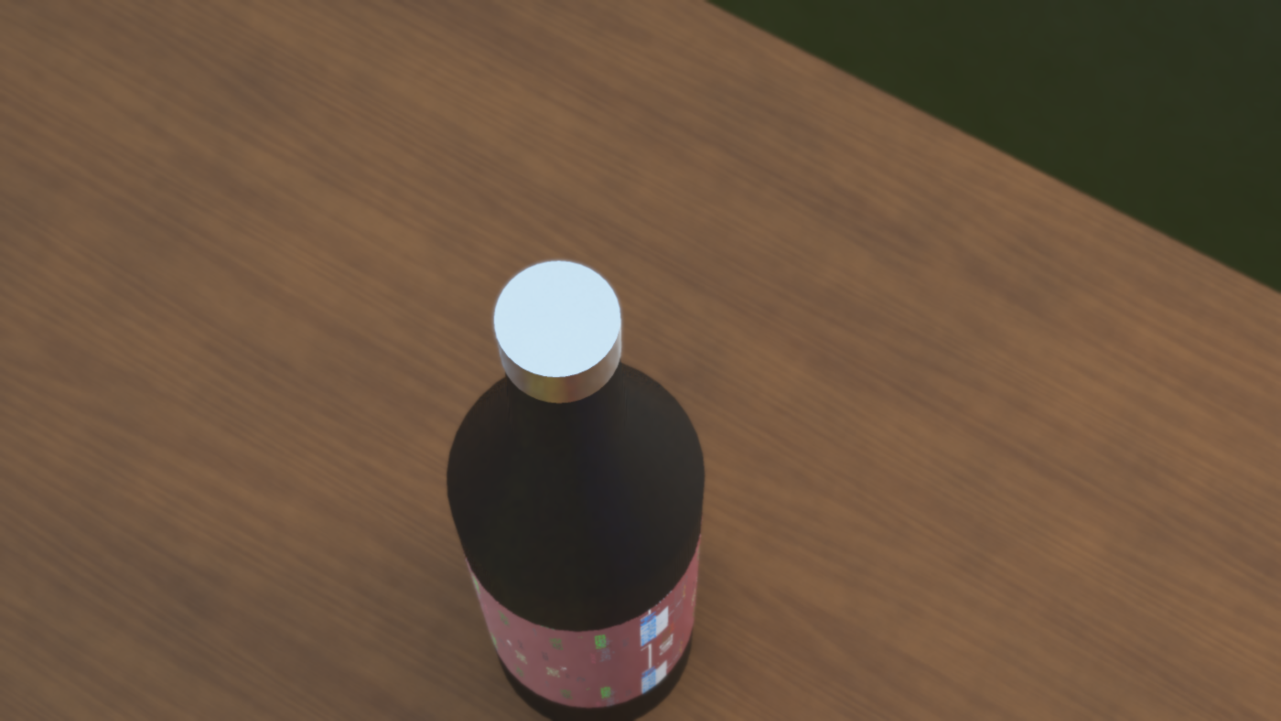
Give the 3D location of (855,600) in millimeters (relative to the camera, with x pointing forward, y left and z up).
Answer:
(729, -83, -93)

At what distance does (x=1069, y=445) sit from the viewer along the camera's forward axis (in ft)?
2.469

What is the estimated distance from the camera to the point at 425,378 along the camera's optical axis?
76.5 centimetres

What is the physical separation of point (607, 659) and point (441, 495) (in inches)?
6.28

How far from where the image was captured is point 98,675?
71.9 centimetres

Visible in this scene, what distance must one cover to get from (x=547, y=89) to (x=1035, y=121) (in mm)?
492

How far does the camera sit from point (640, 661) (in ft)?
2.061

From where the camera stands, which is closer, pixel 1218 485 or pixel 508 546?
pixel 508 546

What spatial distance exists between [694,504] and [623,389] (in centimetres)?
7.1

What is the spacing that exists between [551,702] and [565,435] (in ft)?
0.741

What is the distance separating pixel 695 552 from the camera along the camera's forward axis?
1.910 ft

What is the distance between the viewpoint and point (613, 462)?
50.4 centimetres

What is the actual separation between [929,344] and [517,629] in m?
0.253

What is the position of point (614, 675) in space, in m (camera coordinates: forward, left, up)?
(0.632, 0.009, -0.106)

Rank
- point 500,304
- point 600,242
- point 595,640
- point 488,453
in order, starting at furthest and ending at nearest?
point 600,242, point 595,640, point 488,453, point 500,304

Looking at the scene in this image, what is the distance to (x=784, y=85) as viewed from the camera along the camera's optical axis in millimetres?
816

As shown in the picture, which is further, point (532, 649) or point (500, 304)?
point (532, 649)

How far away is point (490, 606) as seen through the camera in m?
0.593

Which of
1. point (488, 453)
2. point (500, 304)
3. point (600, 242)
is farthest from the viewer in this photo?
point (600, 242)

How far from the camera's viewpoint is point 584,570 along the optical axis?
0.529m

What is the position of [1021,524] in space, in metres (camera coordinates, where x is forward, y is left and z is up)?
(0.740, -0.150, -0.064)

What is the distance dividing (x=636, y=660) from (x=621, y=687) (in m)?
0.032
